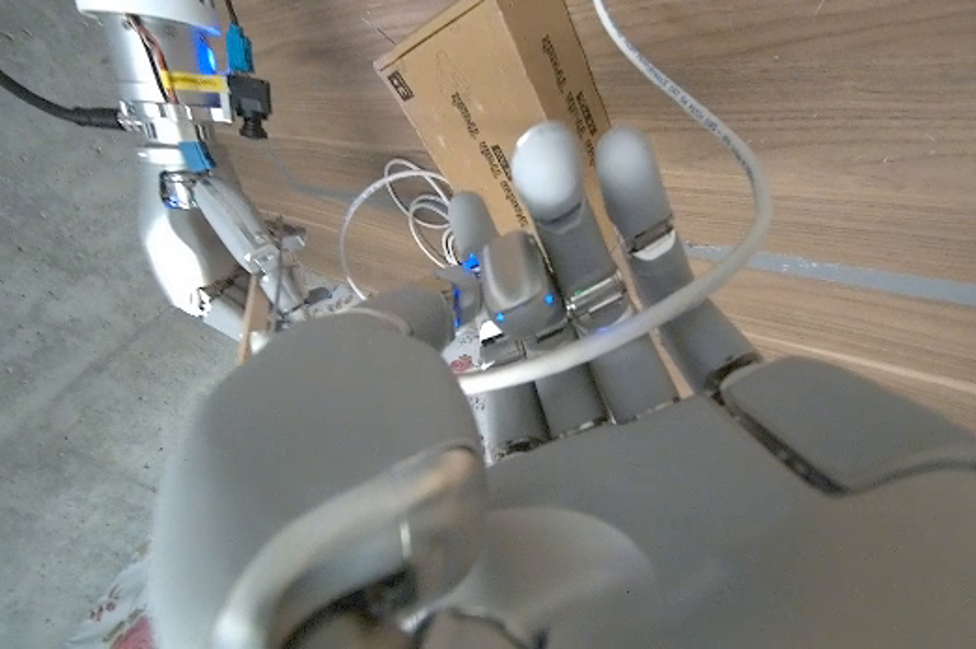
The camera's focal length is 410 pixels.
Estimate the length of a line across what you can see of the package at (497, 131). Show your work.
Real size ≈ 15.0 cm
Endpoints: (441, 168), (590, 72)
Size in the image = sqrt((590 - 441)^2 + (168 - 72)^2) = 177 px
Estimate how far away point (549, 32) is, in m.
0.294
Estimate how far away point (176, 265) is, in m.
0.302
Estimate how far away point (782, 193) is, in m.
0.318
